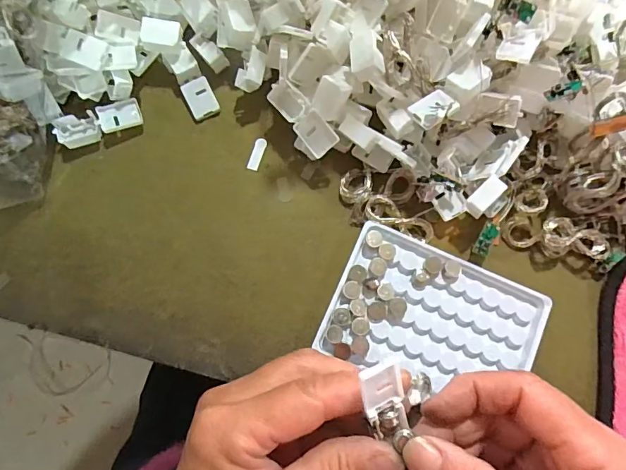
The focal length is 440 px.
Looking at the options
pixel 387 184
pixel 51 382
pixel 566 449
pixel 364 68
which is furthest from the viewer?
pixel 51 382

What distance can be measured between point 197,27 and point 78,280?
0.19 metres

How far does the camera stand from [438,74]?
28.1cm

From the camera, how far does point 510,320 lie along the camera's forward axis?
28.8cm

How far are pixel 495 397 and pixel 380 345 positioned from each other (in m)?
0.09

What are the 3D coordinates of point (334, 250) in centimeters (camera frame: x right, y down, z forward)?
(1.4, 1.1, 29.3)

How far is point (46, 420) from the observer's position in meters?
0.96

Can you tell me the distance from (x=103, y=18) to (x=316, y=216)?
18.9 cm

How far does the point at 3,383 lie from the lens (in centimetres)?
99.1

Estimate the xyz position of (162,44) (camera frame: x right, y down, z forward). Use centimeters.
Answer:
(-10.0, -12.6, 29.2)

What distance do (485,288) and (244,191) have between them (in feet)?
0.57

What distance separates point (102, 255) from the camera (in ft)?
0.94

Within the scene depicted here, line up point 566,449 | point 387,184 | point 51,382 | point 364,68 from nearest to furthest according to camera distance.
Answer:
point 566,449 < point 364,68 < point 387,184 < point 51,382

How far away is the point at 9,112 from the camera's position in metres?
0.26

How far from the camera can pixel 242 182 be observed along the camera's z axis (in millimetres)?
302

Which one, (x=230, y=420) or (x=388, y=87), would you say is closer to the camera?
(x=230, y=420)

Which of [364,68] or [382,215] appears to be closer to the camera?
[364,68]

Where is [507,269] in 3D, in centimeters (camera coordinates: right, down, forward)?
(13.1, 2.3, 29.5)

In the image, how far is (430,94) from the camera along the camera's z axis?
273 millimetres

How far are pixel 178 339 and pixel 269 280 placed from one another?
6.9 cm

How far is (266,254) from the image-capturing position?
293mm

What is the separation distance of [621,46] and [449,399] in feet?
0.87

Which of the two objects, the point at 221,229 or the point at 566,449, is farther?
the point at 221,229
